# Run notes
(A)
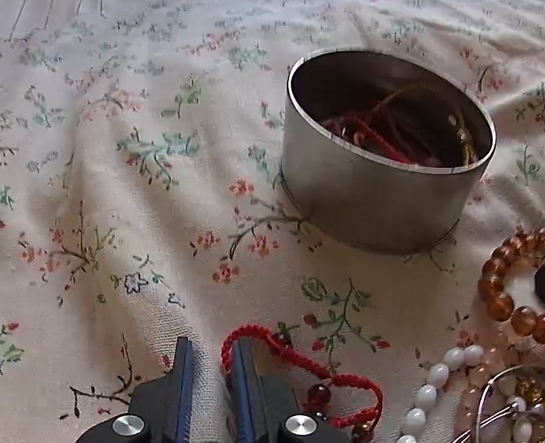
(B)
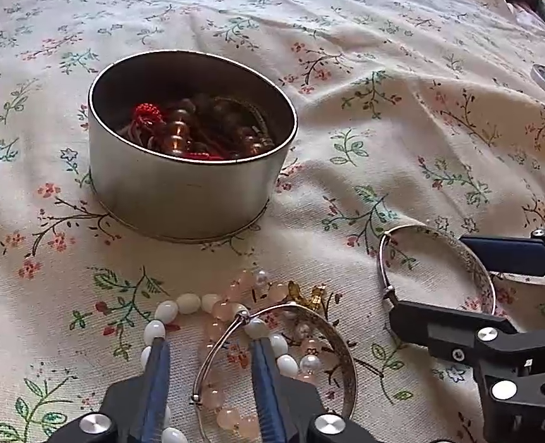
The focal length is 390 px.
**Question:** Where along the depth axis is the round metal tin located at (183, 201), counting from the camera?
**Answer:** About 0.158 m

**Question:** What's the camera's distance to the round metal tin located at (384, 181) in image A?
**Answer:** About 0.140 m

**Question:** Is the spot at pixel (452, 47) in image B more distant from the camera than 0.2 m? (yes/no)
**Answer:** Yes

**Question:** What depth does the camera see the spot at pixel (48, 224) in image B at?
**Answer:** About 0.152 m

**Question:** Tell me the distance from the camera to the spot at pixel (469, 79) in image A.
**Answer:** About 0.242 m

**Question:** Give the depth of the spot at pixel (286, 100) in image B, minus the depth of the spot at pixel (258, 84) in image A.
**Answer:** -0.050 m

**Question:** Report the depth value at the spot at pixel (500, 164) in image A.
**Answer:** About 0.196 m

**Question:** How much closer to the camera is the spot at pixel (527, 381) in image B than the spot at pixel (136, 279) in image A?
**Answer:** 0.057 m

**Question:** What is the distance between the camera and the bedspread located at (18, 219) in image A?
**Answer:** About 0.191 m

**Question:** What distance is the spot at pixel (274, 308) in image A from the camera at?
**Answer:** About 0.144 m

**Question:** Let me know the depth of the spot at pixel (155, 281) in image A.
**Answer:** About 0.146 m

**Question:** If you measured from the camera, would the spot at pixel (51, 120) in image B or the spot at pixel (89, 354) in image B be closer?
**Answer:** The spot at pixel (89, 354) in image B

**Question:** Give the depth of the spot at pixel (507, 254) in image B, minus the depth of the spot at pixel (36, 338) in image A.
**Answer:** 0.025 m

